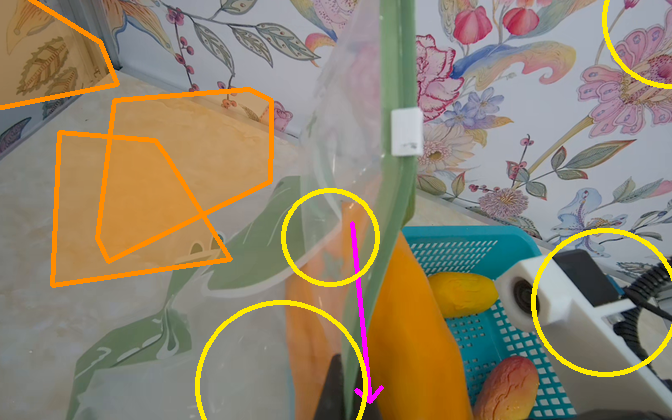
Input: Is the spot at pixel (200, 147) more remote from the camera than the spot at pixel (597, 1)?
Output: yes
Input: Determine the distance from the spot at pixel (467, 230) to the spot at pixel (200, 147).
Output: 38.6 centimeters
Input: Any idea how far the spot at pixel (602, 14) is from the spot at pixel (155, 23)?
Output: 56.3 centimeters
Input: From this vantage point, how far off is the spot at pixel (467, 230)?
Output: 35.6 centimeters
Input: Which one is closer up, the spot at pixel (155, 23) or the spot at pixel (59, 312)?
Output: the spot at pixel (59, 312)
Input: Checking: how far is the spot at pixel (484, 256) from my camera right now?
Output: 40.0 centimeters
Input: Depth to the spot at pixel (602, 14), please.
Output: 29.7 centimeters
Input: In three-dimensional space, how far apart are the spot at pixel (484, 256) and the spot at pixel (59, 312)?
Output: 49.2 centimeters
